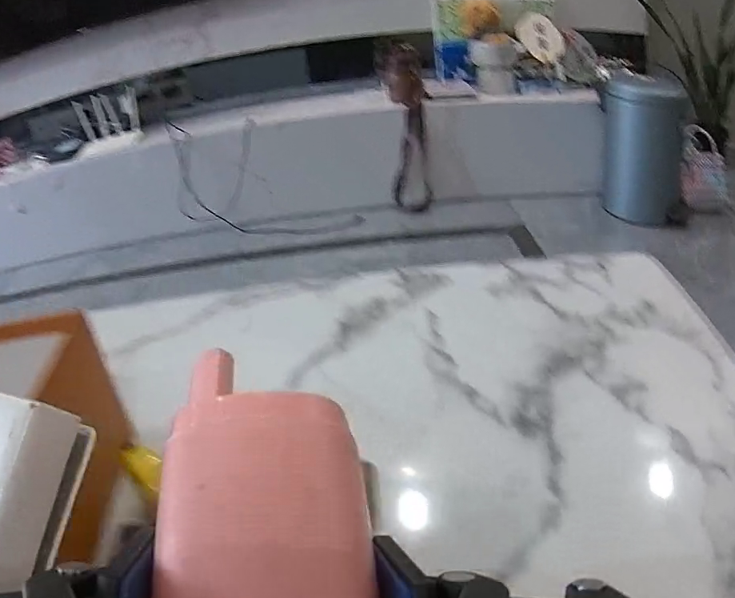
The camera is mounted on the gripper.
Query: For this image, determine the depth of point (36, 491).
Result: Somewhere near 14.2 centimeters.
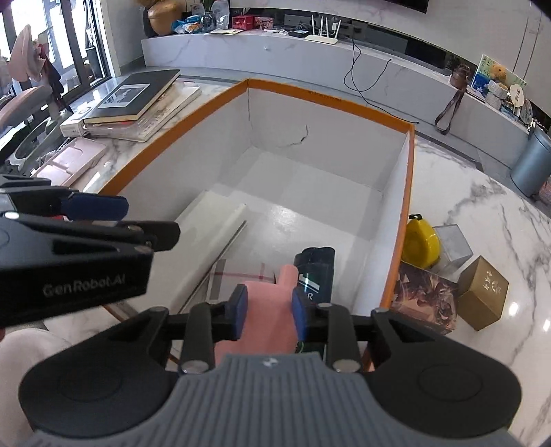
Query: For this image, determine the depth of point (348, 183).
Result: Somewhere near 33.8 centimeters.
